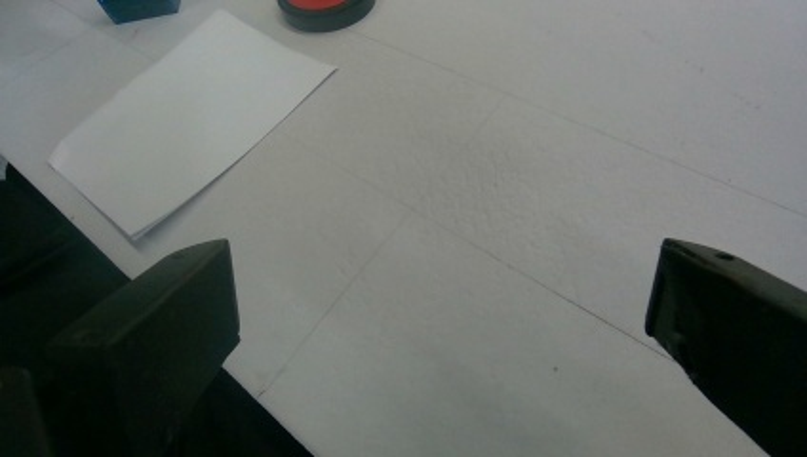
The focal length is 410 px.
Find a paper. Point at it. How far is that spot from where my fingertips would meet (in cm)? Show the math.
Where the fingertips would meet: at (435, 259), depth ≈ 11.2 cm
Paper: at (185, 119), depth ≈ 25.0 cm
Ahead = object depth - fingertip depth = 25.0 - 11.2 = 13.8 cm
Right of the fingertips ≈ -14.1 cm
Down from the fingertips ≈ -7.5 cm
Straight-line distance = √(ahead² + right² + down²) = √(13.8² + (-14.1)² + (-7.5)²) = 21.1 cm
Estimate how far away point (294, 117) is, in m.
0.243
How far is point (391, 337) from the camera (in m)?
0.176
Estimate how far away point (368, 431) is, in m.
0.160
